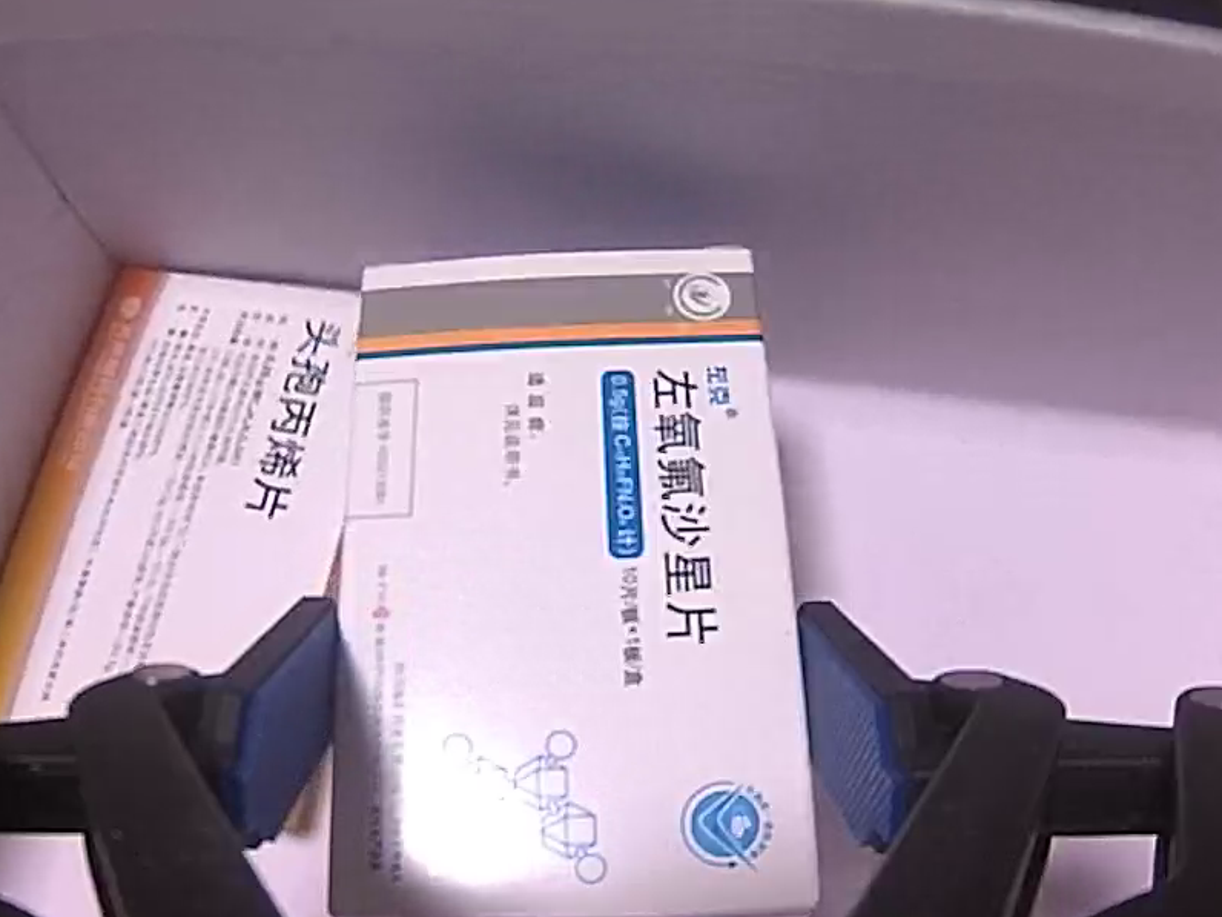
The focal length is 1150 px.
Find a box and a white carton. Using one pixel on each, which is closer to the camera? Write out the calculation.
Box: at (1169, 332), depth ~ 18.8 cm
White carton: at (571, 715), depth ~ 12.9 cm
Compare the depths: 12.9 < 18.8
Answer: white carton
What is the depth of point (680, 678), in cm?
13.1
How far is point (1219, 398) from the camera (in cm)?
20.2
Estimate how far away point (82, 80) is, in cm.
18.7
